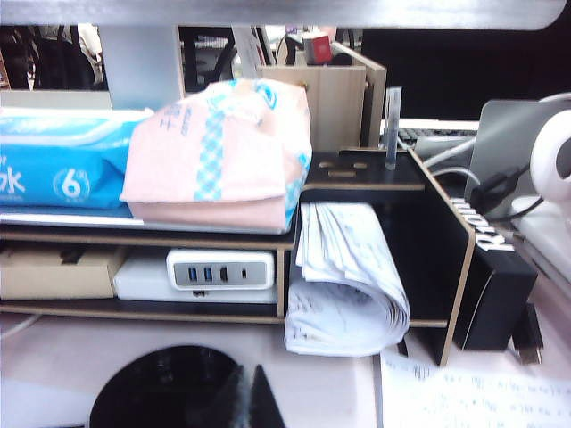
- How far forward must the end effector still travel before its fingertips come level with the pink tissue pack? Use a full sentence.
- Along the tool axis, the pink tissue pack sits beyond the tool tip by 7.2 in.
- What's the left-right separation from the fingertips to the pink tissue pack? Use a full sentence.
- Taken left-right from the claw, the pink tissue pack is located 1.6 in to the left.
